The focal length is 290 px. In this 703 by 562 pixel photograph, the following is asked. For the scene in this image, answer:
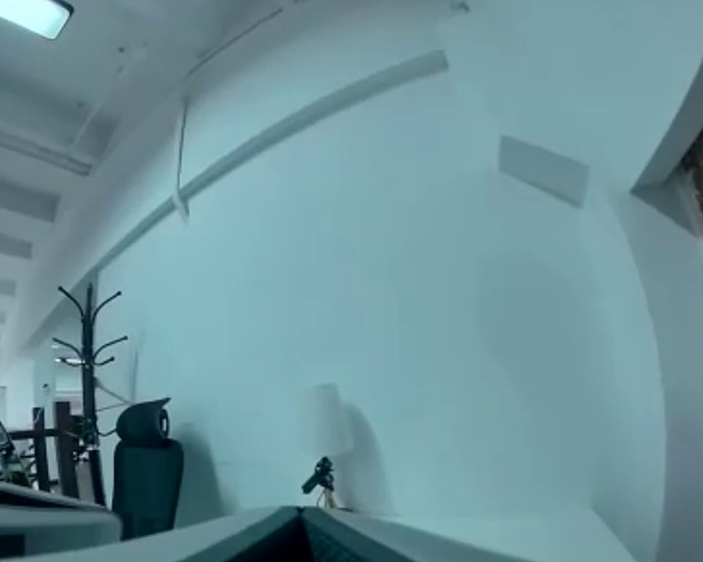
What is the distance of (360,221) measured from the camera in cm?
97.5

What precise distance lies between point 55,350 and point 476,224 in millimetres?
4076

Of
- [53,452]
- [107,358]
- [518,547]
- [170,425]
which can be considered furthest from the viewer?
[53,452]

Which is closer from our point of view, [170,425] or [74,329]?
[170,425]

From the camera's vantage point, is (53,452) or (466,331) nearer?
(466,331)

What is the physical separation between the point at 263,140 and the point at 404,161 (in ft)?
2.177

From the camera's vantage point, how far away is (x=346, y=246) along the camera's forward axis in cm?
96.2

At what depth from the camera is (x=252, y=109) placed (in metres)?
1.340

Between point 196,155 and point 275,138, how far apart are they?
50.8cm

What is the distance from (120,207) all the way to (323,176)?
5.383ft

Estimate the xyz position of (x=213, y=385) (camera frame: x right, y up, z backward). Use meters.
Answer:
(-0.539, -0.394, -1.000)

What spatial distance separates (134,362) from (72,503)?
158.7 cm

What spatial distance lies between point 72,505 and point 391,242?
2.948 ft

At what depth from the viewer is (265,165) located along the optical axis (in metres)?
1.258

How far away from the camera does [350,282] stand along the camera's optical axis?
913 mm

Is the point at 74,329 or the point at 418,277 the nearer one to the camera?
the point at 418,277

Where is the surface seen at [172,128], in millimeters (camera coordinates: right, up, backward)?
(-1130, 1088, -1714)

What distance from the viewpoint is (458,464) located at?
631mm

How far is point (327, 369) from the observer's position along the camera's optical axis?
84.7 cm

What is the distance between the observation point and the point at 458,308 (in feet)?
2.532

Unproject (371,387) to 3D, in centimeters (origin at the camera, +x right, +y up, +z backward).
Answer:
(6.3, -29.3, -78.1)

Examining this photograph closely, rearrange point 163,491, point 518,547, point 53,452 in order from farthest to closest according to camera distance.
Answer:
point 53,452
point 163,491
point 518,547

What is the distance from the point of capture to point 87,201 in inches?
86.67
